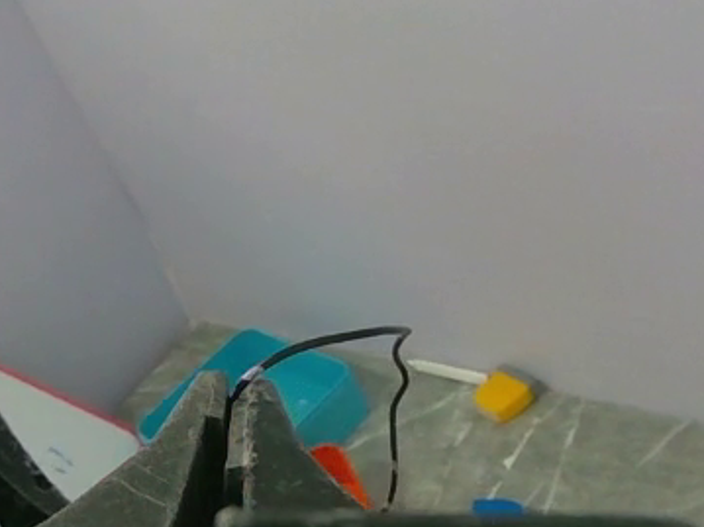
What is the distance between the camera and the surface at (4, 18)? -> 906 millimeters
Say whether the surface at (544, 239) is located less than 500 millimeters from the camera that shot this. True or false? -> False
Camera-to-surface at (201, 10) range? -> 773 millimeters
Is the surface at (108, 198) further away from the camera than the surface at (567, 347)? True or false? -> True
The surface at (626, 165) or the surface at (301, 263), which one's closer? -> The surface at (626, 165)
